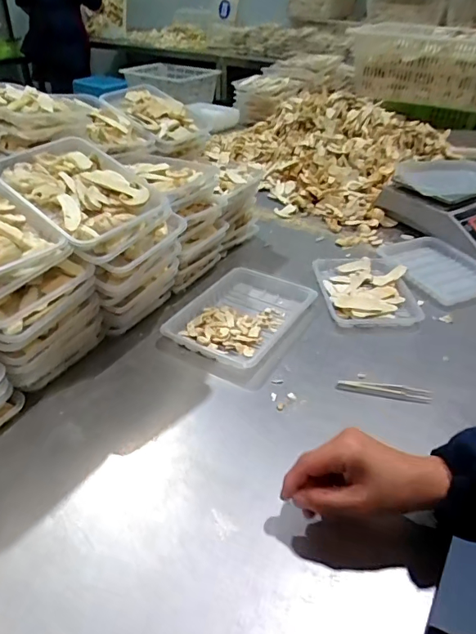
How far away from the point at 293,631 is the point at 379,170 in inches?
37.39

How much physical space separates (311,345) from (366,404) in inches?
4.48

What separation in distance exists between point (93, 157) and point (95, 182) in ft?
0.162

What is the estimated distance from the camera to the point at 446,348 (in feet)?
2.128

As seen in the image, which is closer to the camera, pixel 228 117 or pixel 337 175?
pixel 337 175

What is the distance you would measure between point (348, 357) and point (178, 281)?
28.3 centimetres

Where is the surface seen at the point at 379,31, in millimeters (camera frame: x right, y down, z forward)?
(422, -849, 1400)

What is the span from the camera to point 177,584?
1.300 feet

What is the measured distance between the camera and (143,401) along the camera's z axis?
57.8 cm

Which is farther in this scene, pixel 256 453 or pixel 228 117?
pixel 228 117

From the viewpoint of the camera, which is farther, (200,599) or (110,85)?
(110,85)

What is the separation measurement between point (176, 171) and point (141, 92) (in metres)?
0.267

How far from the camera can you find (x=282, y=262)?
871 millimetres

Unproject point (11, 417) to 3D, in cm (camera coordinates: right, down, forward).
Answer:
(-25.6, 11.4, 53.1)

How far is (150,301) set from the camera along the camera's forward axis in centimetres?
67.8

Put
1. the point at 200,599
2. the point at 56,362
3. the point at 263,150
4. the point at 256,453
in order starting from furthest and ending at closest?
the point at 263,150 > the point at 56,362 > the point at 256,453 > the point at 200,599

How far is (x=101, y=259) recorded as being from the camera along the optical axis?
0.529 m

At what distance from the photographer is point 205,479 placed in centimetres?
48.0

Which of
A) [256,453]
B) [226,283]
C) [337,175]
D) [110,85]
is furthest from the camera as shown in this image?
[110,85]

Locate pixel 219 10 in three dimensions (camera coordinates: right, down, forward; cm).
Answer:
(-9.1, -152.1, 233.3)

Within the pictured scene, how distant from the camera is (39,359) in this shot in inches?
21.65

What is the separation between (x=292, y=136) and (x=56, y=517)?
989mm

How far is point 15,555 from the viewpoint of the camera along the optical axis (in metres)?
0.412
